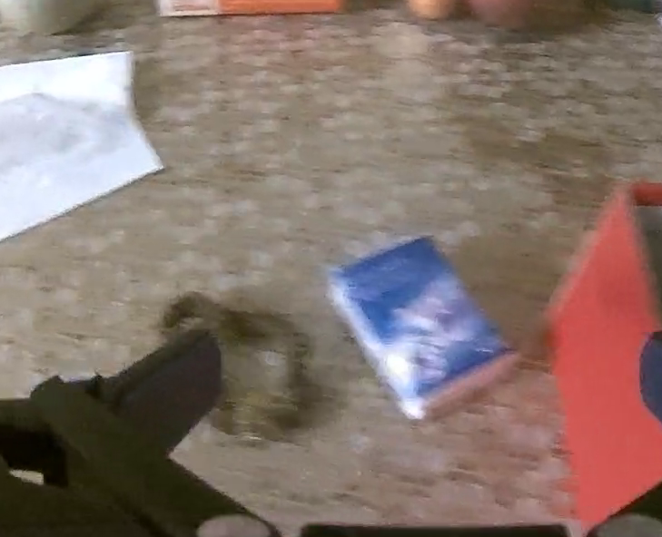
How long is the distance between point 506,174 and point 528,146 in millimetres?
29

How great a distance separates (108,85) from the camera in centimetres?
38.3

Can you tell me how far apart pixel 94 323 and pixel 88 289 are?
1.9 centimetres

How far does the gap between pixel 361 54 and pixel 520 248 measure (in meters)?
0.175

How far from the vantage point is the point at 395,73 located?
419 millimetres

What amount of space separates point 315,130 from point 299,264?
0.094m

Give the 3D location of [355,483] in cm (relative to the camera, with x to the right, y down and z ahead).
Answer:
(0.8, 9.0, 27.2)

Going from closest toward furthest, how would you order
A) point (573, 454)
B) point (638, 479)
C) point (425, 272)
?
1. point (638, 479)
2. point (573, 454)
3. point (425, 272)

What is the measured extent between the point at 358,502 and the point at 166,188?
0.630 feet

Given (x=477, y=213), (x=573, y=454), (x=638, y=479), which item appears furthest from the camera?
(x=477, y=213)

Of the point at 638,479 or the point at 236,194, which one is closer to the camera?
the point at 638,479

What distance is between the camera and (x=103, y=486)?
7.4 cm

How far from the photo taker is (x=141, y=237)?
0.338 m

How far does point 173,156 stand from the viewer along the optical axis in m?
0.370

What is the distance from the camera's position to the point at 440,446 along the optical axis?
0.925 feet

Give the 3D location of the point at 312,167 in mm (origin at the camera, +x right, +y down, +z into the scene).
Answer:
(-10, -55, 370)

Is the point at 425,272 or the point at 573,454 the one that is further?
the point at 425,272

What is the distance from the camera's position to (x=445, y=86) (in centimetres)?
41.4

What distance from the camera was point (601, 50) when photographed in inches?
17.66

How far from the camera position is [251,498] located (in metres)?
0.267

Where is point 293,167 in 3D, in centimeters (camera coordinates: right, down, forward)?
(-2.1, -5.5, 37.0)

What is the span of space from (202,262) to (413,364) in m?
0.120

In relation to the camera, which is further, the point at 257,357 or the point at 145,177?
the point at 145,177
